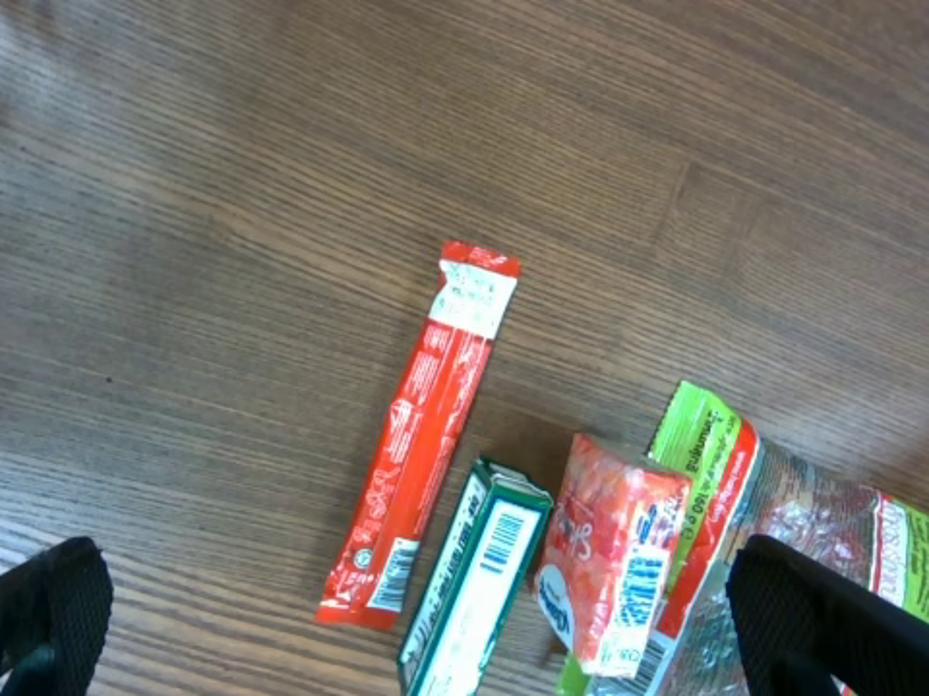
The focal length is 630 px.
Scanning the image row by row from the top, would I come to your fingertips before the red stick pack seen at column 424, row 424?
No.
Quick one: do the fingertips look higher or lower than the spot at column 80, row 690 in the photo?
Higher.
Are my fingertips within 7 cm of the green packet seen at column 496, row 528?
No.
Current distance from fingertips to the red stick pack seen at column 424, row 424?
Roughly 14.3 cm.
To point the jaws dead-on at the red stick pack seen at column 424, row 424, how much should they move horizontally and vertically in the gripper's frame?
Right by 0.1 cm / down by 5.8 cm.
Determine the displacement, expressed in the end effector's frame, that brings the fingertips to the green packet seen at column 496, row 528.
Right by 2.6 cm / down by 8.3 cm / forward by 10.1 cm.
